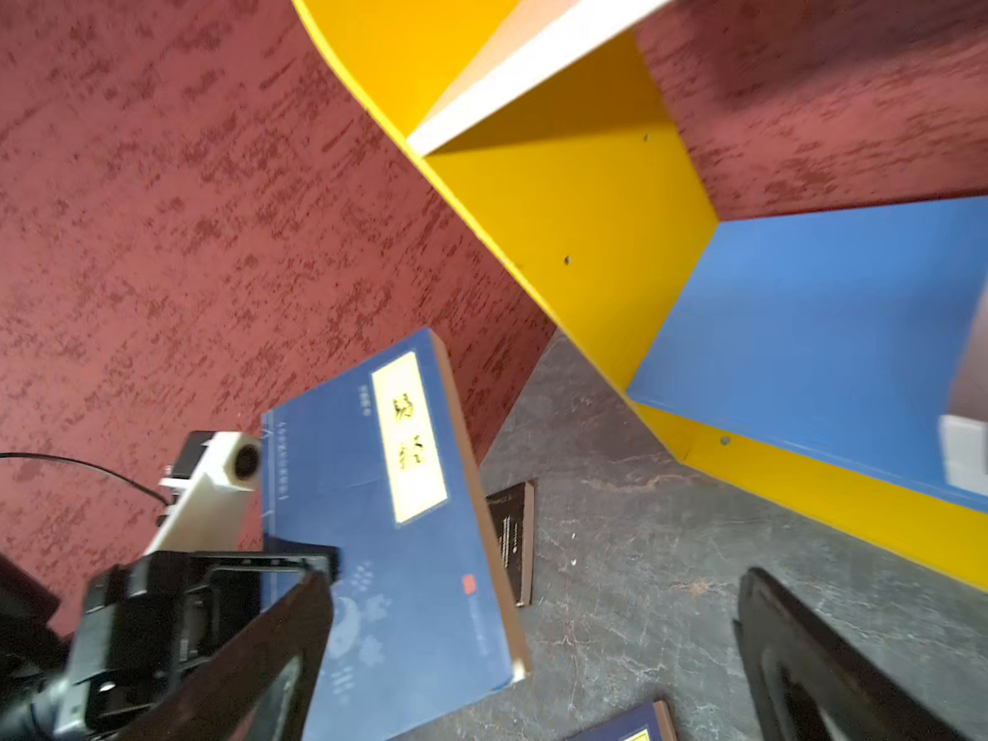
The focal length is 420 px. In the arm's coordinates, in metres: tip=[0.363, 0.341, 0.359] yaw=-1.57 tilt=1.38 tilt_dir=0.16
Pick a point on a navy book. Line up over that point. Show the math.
Navy book: pixel (392, 514)
Going straight down, the gripper lands: below the image
Gap right in the image ~ -0.118 m
Gap up in the image ~ 0.077 m
Image right, in the arm's axes = (cos(yaw), sin(yaw)) = (cos(-1.57), sin(-1.57)) = (0.001, -1.000)
Image up, in the arm's axes = (-sin(yaw), cos(yaw)) = (1.000, 0.001)
Move = gap right * image right + gap up * image up = -0.118 * (0.001, -1.000) + 0.077 * (1.000, 0.001) = (0.077, 0.118) m
Target = tip + move = (0.363, 0.341) + (0.077, 0.118) = (0.440, 0.459) m
Length of the move = sqrt(0.077**2 + 0.118**2) = 0.141 m
Lined up before the move (within 0.02 m)? 0.141 >= 0.02, so no
